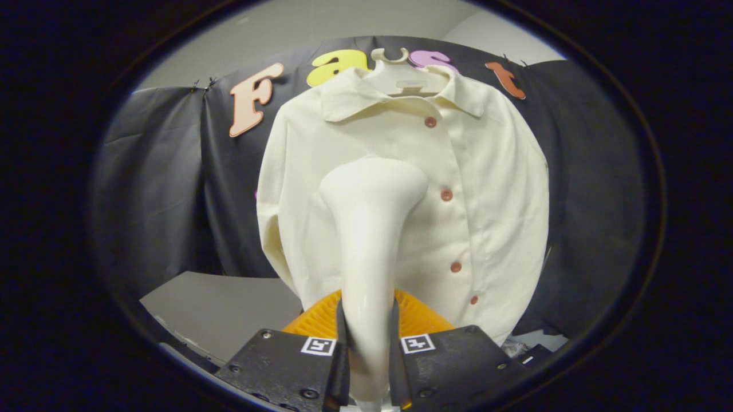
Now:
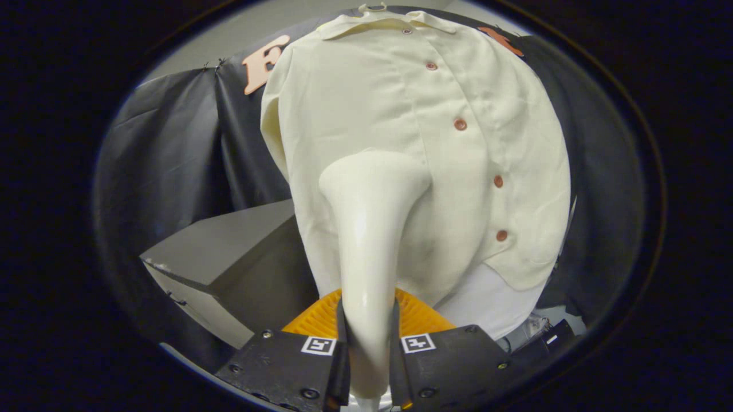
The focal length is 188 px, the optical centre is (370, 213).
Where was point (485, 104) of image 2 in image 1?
[486, 237]
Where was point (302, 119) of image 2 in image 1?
[307, 250]
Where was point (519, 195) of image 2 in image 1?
[493, 302]
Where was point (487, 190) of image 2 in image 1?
[467, 306]
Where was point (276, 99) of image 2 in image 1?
[272, 211]
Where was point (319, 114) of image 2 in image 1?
[326, 249]
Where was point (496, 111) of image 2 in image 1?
[493, 241]
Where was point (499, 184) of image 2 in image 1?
[478, 300]
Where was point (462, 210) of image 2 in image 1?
hidden
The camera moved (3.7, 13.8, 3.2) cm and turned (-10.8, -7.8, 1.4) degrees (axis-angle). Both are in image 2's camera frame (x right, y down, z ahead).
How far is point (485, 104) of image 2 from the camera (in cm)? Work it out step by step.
Match in image 1: (486, 237)
Lens distortion: too large to triangulate
Depth ≈ 14.8 cm
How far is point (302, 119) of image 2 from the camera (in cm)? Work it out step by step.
Match in image 1: (307, 250)
Lens distortion: too large to triangulate
Depth ≈ 18.4 cm
